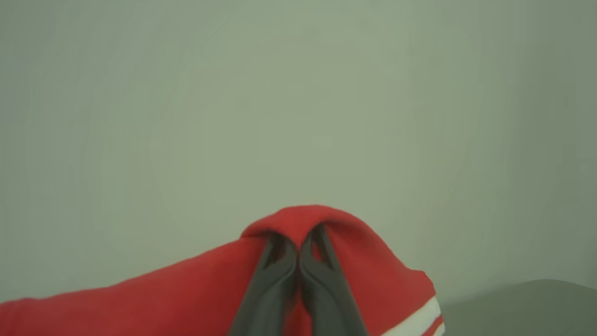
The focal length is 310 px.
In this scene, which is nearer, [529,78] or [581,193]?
[529,78]

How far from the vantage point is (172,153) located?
422 mm

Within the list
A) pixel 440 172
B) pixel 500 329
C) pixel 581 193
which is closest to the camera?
pixel 500 329

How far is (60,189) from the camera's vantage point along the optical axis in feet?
1.247

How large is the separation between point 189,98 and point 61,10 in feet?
0.521

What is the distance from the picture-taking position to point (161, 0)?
404mm

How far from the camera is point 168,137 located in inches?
16.52

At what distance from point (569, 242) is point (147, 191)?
3.470ft

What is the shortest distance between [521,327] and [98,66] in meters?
0.755

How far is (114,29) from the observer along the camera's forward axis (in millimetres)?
389

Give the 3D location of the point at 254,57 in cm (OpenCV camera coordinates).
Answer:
(-5.9, -15.0, 45.1)

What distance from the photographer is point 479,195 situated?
643mm

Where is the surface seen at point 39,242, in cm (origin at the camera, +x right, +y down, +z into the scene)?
(-32.1, 9.1, 37.4)

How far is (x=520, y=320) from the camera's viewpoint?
1.656 feet

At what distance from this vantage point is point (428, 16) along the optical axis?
543mm

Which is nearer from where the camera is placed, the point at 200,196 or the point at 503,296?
the point at 200,196

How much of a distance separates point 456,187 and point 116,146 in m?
0.595

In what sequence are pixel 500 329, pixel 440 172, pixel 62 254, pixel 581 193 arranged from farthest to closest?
pixel 581 193, pixel 440 172, pixel 500 329, pixel 62 254

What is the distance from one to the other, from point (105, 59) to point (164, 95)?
0.072 m

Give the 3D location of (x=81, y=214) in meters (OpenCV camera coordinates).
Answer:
(-0.274, 0.058, 0.390)

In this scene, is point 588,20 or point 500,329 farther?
point 588,20

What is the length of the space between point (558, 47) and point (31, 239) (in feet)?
3.304

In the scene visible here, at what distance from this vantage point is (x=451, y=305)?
58.6 cm
